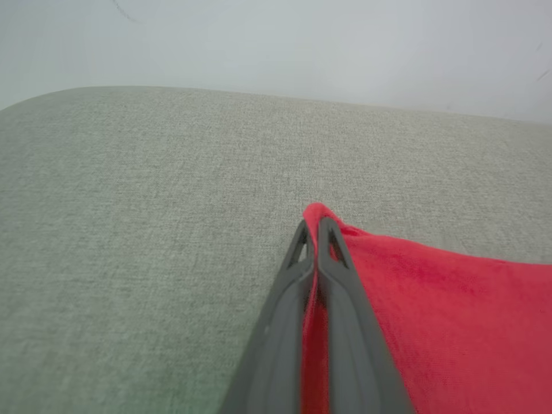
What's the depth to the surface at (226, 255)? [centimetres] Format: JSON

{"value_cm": 12.8}

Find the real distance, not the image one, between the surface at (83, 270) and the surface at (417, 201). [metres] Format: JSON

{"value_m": 0.164}

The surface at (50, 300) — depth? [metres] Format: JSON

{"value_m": 0.116}

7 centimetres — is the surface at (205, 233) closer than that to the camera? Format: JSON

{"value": false}

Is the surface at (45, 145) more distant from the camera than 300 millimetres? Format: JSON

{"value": false}

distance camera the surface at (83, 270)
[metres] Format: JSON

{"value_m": 0.124}

